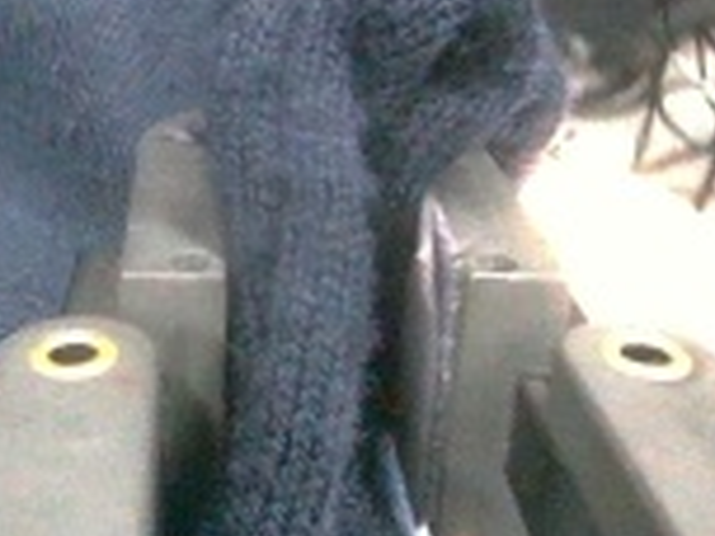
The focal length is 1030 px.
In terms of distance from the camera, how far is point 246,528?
7.9 centimetres

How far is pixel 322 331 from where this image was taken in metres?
0.08

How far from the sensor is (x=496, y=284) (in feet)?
0.26

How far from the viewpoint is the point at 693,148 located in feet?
4.91

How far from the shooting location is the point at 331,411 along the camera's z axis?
81mm

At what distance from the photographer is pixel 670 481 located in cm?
6.0

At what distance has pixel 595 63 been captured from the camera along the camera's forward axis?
1528 millimetres

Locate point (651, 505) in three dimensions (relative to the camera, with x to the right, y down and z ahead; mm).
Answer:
(15, 13, 59)

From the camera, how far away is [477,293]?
0.259ft

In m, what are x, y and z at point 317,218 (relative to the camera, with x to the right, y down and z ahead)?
(-0.003, -0.004, 0.084)

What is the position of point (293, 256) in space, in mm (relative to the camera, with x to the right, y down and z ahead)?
(-5, -1, 83)

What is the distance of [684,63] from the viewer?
5.312 feet
